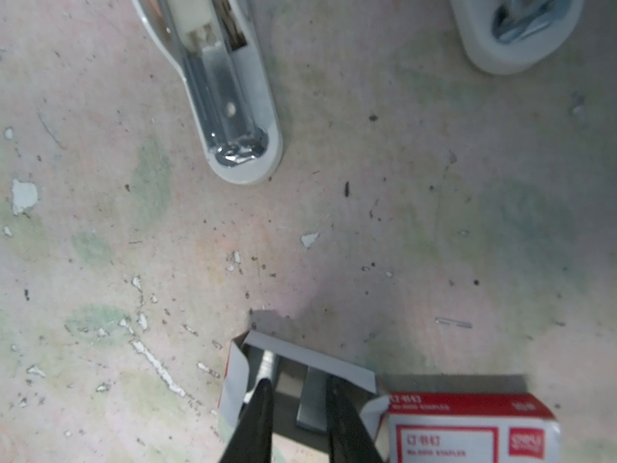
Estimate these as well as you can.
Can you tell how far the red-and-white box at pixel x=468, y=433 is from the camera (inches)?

3.3 inches.

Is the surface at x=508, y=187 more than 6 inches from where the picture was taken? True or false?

False.

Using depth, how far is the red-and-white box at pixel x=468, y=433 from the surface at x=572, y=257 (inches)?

2.5 inches.

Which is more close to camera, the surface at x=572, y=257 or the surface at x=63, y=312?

The surface at x=572, y=257.

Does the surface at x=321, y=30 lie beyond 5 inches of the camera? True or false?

False.

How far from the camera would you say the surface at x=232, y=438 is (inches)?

2.5 inches.

